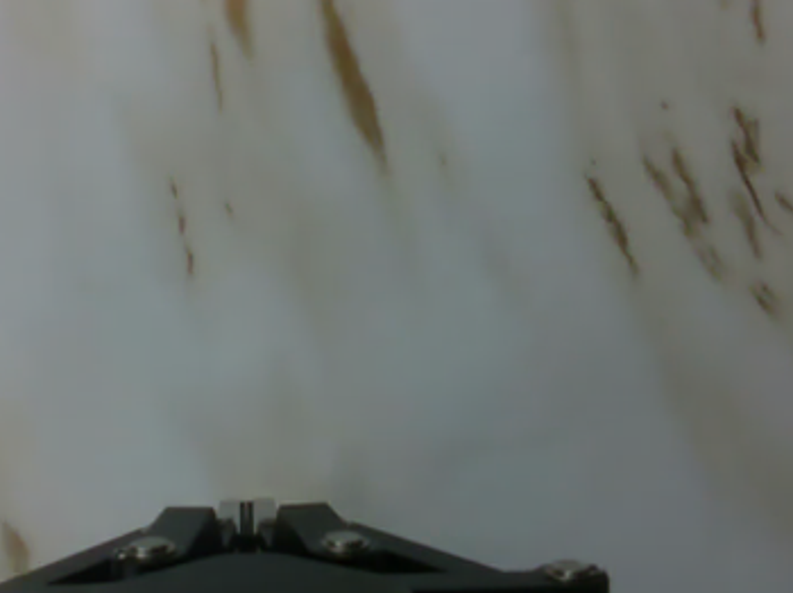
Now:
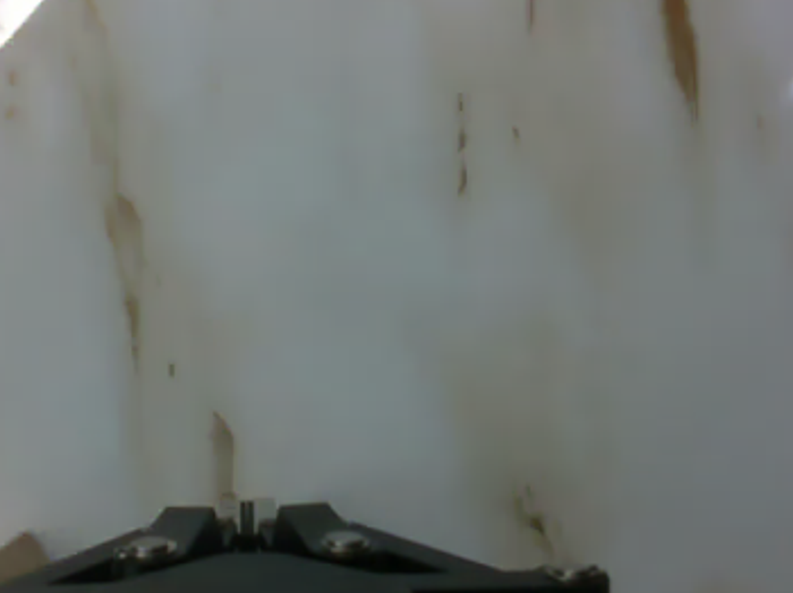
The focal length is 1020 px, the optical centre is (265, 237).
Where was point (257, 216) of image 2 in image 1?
[5, 329]
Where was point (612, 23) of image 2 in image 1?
[294, 88]
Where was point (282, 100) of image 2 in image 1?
[8, 214]
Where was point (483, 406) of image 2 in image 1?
[244, 471]
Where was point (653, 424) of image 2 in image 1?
[399, 460]
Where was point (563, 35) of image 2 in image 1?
[251, 107]
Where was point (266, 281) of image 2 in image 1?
[25, 390]
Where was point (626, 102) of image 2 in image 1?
[320, 161]
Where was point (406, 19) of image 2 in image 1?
[107, 117]
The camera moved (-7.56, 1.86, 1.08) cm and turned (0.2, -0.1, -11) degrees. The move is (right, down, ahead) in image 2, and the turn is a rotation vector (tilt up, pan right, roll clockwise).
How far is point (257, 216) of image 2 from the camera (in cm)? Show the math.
Same point in image 1: (5, 329)
Lens distortion: small
Corrected for the turn = (5, 329) rotated by (-0.2, 0.1, 11) degrees = (-6, 281)
Disparity in x = -6 − 257 = -263 px
Pixels from centre = -6 − 265 = -271 px
Depth = (focal length × move right − pixels from centre × move ahead) ÷ disparity = (1020 × (-7.56) − (-271) × 1.08) ÷ (-263) = (-7711.2 − (-292.68)) ÷ (-263) = -7418.52 ÷ (-263) = 28.2 cm
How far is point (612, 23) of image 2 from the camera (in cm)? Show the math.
Same point in image 1: (294, 88)
Lens distortion: small
Corrected for the turn = (294, 88) rotated by (-0.2, 0.1, 11) degrees = (323, 100)
Disparity in x = 323 − 612 = -289 px
Pixels from centre = 323 − 265 = 58 px
Depth = (focal length × move right − pixels from centre × move ahead) ÷ disparity = (1020 × (-7.56) − 58 × 1.08) ÷ (-289) = (-7711.2 − 62.64) ÷ (-289) = -7773.84 ÷ (-289) = 26.9 cm
